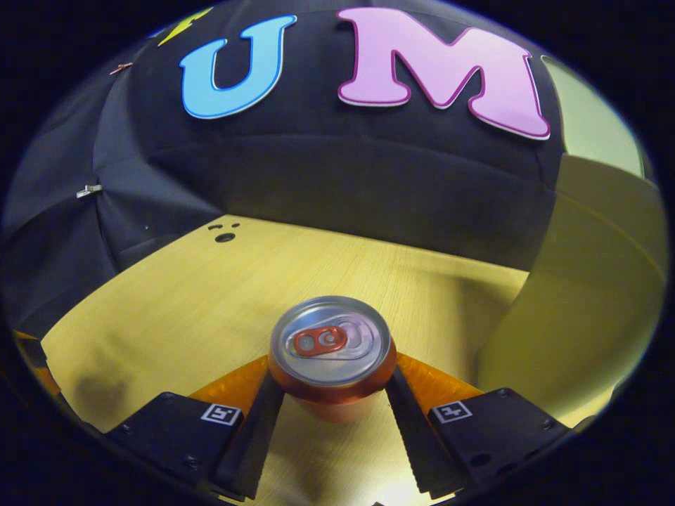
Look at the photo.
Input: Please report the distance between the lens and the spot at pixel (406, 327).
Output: Maybe 29.7 cm.
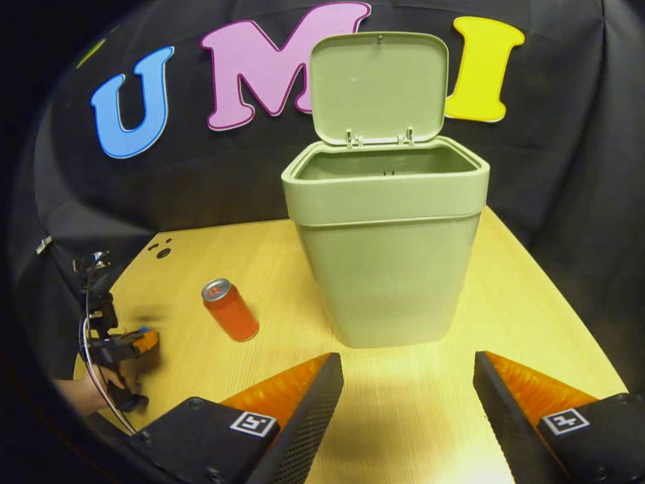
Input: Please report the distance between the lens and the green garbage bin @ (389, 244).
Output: Maybe 24.7 cm.
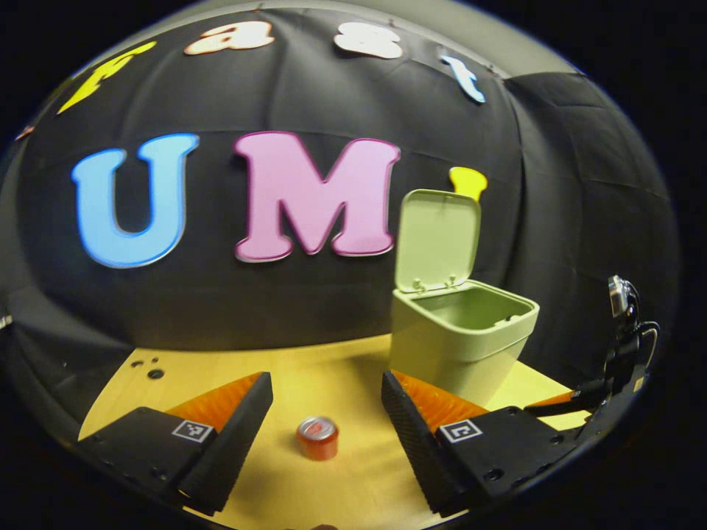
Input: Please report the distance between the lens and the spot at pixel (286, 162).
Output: Maybe 42.6 cm.
